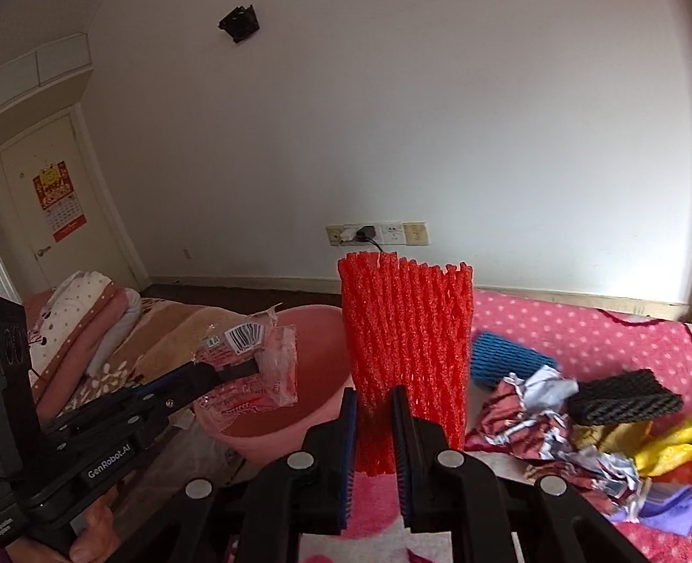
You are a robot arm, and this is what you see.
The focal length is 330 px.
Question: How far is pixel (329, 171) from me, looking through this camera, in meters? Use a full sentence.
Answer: The camera sees pixel (329, 171) at a depth of 1.193 m.

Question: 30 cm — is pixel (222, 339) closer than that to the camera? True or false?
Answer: true

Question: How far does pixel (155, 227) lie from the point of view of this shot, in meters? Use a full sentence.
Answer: Pixel (155, 227) has a depth from the camera of 2.234 m.

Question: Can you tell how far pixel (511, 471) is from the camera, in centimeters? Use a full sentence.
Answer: From where the picture was taken, pixel (511, 471) is about 20.1 cm away.

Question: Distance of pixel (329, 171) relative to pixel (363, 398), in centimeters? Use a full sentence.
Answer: The estimated distance from pixel (329, 171) to pixel (363, 398) is 116.5 cm.

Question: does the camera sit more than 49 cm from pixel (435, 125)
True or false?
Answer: true

